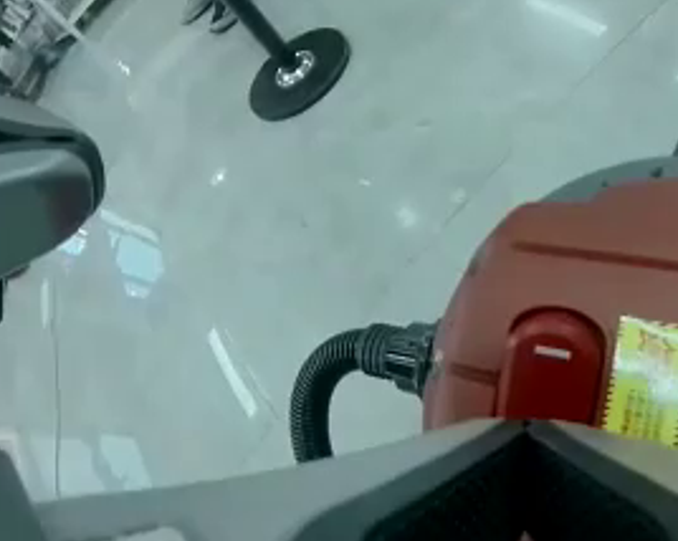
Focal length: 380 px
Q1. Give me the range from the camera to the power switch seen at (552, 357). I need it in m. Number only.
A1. 0.113

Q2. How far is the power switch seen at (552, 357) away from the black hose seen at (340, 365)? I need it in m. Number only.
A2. 0.254

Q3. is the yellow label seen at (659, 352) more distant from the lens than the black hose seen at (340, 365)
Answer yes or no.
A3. no

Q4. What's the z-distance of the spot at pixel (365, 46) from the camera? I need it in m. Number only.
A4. 0.873

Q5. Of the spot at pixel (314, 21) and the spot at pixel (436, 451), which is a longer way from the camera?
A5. spot at pixel (314, 21)

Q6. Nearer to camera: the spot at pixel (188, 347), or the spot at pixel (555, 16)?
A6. spot at pixel (555, 16)

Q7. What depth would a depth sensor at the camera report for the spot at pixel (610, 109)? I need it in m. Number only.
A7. 0.492

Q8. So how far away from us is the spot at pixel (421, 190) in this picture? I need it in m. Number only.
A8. 0.661

